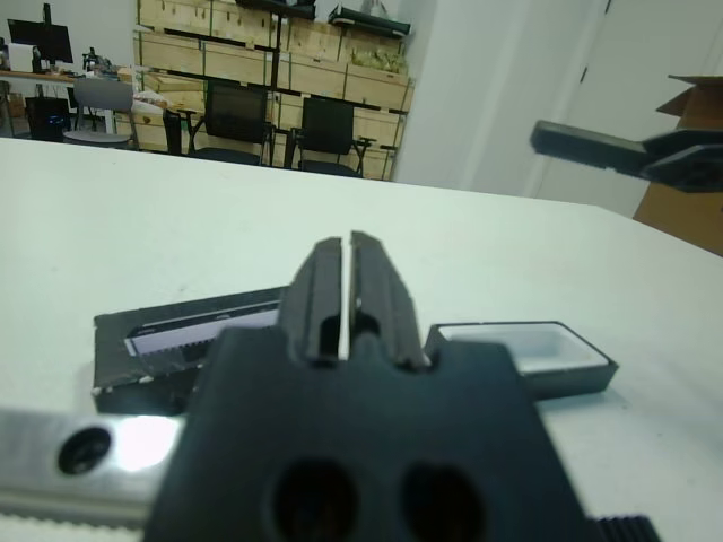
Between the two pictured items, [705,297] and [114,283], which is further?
[705,297]

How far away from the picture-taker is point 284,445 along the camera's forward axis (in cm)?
4.0

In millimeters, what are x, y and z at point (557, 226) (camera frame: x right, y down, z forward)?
(377, -83, 590)

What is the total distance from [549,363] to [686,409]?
102 millimetres

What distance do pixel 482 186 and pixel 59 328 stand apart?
3102 millimetres

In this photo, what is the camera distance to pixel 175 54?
7.680 feet

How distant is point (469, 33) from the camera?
7.723ft

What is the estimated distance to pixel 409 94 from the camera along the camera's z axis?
260.6 cm

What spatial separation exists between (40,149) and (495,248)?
0.674 meters

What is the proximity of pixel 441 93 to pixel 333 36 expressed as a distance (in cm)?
91.8

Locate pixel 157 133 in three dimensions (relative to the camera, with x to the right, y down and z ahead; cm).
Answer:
(-124.5, -92.7, 220.6)

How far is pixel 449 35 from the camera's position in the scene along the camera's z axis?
2.359 metres

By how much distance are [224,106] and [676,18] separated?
265.2 cm

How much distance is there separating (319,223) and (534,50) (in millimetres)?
2899

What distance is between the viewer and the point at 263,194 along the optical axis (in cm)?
46.7

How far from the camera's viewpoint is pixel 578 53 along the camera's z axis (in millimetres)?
2403

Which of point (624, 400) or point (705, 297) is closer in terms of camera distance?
point (624, 400)

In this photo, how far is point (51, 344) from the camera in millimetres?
176

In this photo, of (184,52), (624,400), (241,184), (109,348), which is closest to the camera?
(109,348)

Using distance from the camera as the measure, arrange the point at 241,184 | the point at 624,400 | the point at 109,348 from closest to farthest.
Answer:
the point at 109,348
the point at 624,400
the point at 241,184

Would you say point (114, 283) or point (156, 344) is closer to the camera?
point (156, 344)

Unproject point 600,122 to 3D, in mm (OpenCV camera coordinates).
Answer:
(1705, -1007, 2194)

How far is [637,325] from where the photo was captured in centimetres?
31.0
